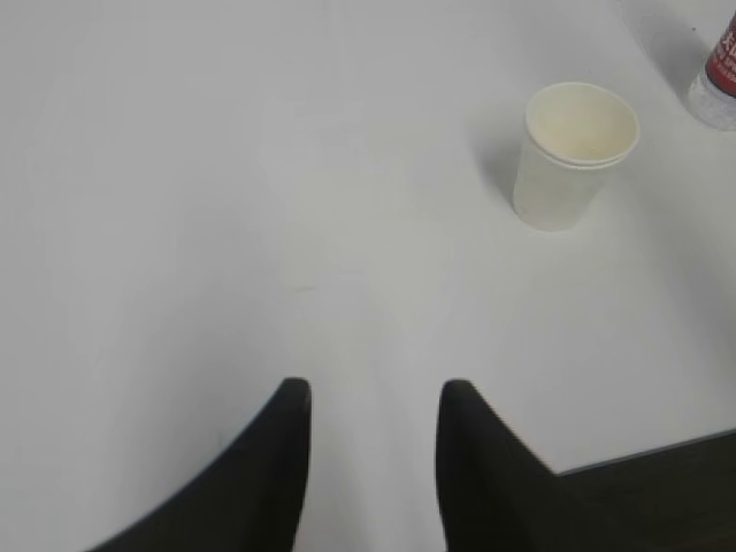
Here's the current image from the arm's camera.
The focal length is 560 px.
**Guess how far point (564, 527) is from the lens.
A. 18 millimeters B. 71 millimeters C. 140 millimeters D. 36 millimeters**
B.

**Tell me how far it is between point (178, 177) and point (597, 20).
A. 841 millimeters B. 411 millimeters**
B.

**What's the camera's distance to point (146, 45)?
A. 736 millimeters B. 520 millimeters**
B.

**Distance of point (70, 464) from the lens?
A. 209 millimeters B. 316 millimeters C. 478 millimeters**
B.

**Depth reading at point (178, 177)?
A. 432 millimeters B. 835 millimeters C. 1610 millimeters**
A.

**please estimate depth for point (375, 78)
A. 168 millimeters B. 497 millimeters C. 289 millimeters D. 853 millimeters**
B.

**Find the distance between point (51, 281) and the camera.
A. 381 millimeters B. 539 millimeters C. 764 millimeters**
A.

